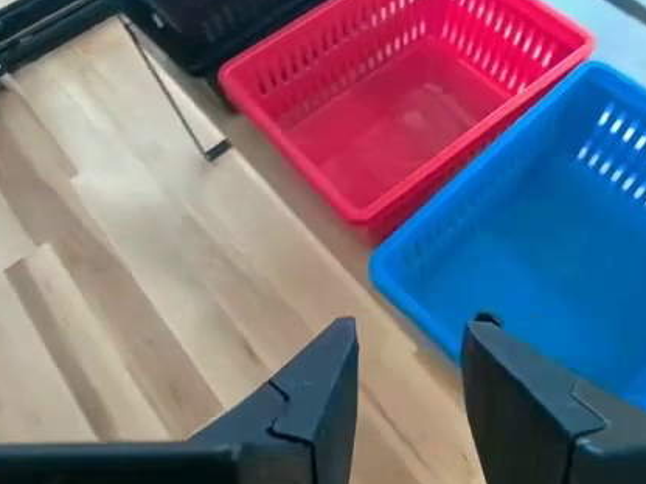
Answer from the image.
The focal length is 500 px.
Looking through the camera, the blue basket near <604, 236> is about 0.256 metres away.
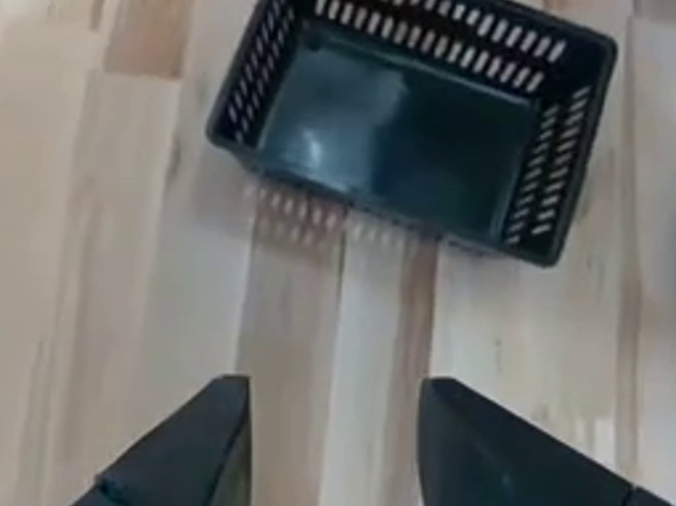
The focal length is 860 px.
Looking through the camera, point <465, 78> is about 0.437 metres away.
